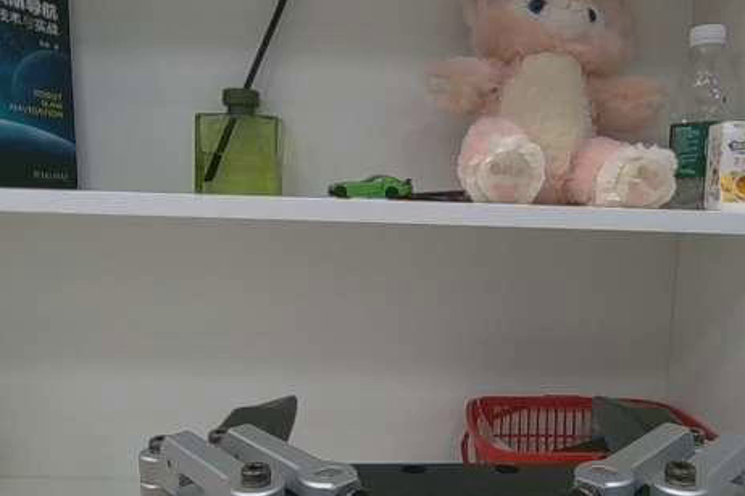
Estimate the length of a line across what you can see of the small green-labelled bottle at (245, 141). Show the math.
Physical span ≈ 9.3 cm
Opposite edges: (195, 141), (281, 141)
Apparent span = 281 - 195 = 86 px
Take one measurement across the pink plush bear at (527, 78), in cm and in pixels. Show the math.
Physical span ≈ 22.9 cm
Opposite edges: (431, 75), (655, 83)
Apparent span = sqrt((655 - 431)^2 + (83 - 75)^2) = 224 px
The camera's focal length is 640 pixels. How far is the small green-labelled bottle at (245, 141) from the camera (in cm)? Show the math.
Depth = focal length * physical span / apparent span = 640 * 9.3 / 86 = 69.2 cm
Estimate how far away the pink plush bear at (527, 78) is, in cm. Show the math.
Depth = focal length * physical span / apparent span = 640 * 22.9 / 224 = 65.4 cm
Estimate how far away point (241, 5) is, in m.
0.713
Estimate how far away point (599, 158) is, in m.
0.576
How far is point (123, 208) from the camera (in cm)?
49.8
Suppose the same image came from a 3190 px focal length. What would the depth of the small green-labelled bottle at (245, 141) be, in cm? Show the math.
Depth = focal length * physical span / apparent span = 3190 * 9.3 / 86 = 345.0 cm
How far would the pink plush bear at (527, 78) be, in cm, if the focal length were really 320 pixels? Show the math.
Depth = focal length * physical span / apparent span = 320 * 22.9 / 224 = 32.7 cm
